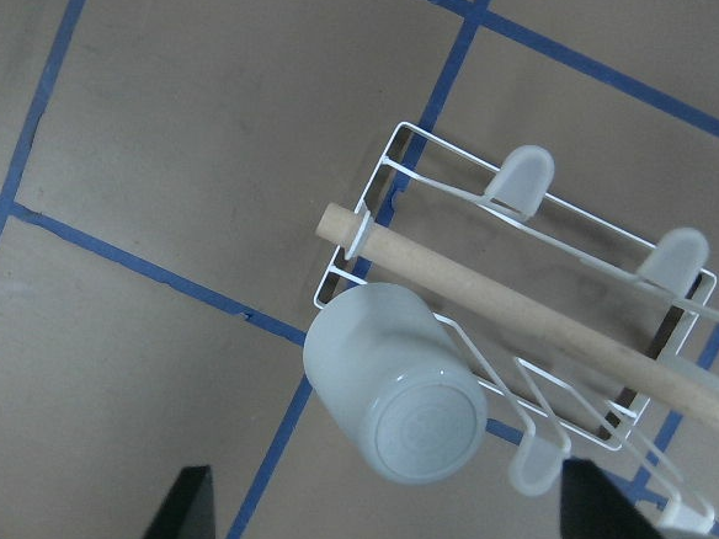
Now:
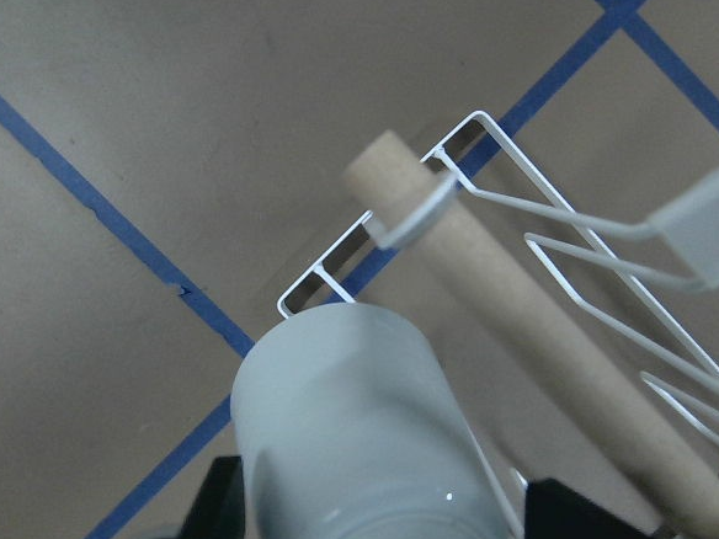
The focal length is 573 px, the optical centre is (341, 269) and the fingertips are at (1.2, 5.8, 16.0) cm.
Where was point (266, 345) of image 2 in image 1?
[314, 330]
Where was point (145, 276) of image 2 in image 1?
[218, 315]
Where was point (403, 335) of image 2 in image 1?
[393, 294]
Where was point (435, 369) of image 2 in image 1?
[420, 311]
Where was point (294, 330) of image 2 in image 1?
[328, 314]
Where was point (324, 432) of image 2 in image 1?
[362, 365]
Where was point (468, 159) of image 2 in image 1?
[407, 156]
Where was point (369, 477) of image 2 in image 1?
[391, 379]
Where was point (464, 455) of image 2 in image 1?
[442, 352]
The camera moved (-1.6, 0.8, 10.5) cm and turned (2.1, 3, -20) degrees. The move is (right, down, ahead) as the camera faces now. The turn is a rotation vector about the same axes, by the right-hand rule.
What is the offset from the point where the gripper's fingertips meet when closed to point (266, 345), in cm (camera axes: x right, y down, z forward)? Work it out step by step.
Match in image 1: (314, 330)
Lens distortion: small
With the camera's turn undone = (314, 330) rotated by (-2.1, -3, 20) degrees = (261, 333)
Shift in y = 333 - 345 = -12 px
Pixels from centre = 333 - 269 = 64 px
Depth = (focal length · move down - pixels from centre · move ahead) / shift = (573 · 0.8 - 64 · 10.5) / (-12) = (458.4 - 672) / (-12) = -213.6 / (-12) = 17.8 cm
Right of the camera = (x - centre x) · depth / focal length = (266 - 341) · 17.8 / 573 = -2.3 cm
Down from the camera = (y - centre y) · depth / focal length = (345 - 269) · 17.8 / 573 = 2.4 cm
From the fingertips = (right, down, depth) - fingertips = (-2.3, 2.4, 17.8) - (1.2, 5.8, 16.0) = (-3.5, -3.4, 1.8) cm
If I closed now, would that point be between the fingertips? no
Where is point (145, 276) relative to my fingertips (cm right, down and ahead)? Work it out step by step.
Match in image 1: (218, 315)
Lens distortion: small
With the camera's turn undone = (218, 315) rotated by (-2.1, -3, 20) degrees = (174, 286)
Shift in x = 174 - 145 = 29 px
Pixels from centre = 174 - 341 = -167 px
Depth = (focal length · move right - pixels from centre · move ahead) / shift = (573 · (-1.6) - (-167) · 10.5) / 29 = (-916.8 - (-1753.5)) / 29 = 836.7 / 29 = 28.9 cm
Right of the camera = (x - centre x) · depth / focal length = (145 - 341) · 28.9 / 573 = -9.9 cm
Down from the camera = (y - centre y) · depth / focal length = (276 - 269) · 28.9 / 573 = 0.4 cm
From the fingertips = (right, down, depth) - fingertips = (-9.9, 0.4, 28.9) - (1.2, 5.8, 16.0) = (-11.1, -5.4, 12.9) cm
If I closed now, would that point be between the fingertips? no
